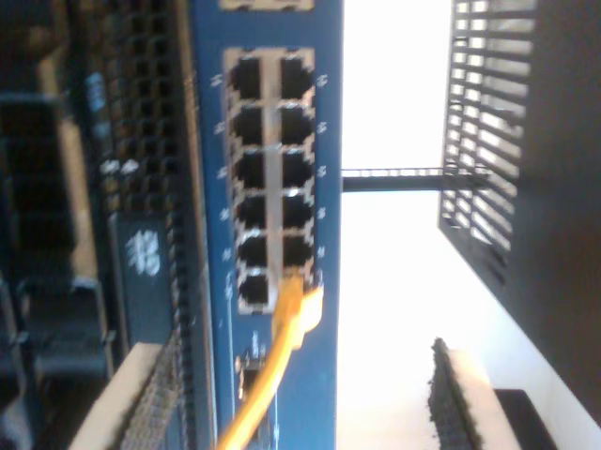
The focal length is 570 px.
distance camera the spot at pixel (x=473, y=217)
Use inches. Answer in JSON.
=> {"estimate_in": 20.9}
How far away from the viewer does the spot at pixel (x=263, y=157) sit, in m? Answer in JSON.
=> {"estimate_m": 0.181}
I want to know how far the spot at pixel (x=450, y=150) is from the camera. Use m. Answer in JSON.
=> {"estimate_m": 0.607}
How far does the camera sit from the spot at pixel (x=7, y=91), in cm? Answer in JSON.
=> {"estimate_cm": 15.7}
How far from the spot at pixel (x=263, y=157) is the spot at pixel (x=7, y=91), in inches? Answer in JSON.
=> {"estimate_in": 2.9}
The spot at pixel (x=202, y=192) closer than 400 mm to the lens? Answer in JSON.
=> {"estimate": true}
